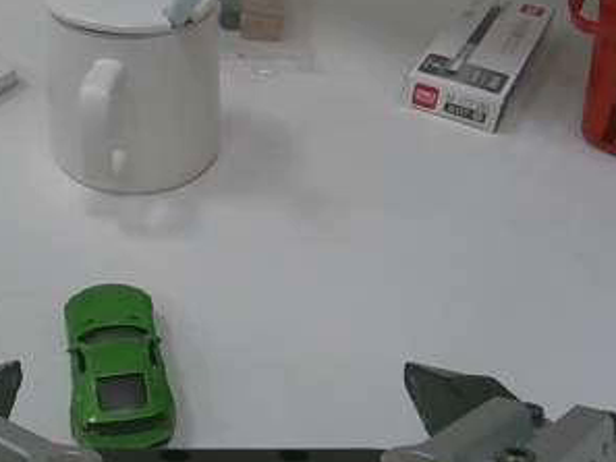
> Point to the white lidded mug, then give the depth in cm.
(129, 71), 36.4 centimetres
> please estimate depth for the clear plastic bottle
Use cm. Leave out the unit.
Not visible.
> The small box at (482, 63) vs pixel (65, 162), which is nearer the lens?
pixel (65, 162)
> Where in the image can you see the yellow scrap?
No yellow scrap in view.
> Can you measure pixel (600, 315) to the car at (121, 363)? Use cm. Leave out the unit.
21.7
